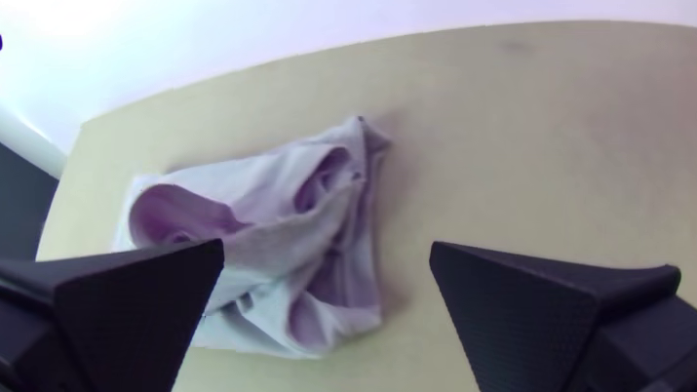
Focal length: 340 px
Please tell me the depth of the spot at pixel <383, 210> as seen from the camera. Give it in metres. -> Somewhere near 0.274 m.
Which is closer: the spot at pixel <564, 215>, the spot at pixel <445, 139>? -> Closer: the spot at pixel <564, 215>
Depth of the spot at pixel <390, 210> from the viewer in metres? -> Depth: 0.272 m.
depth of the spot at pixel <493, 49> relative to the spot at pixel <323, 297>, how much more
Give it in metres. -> Around 0.047 m, I think.
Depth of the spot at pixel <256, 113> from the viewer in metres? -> The depth is 0.378 m.
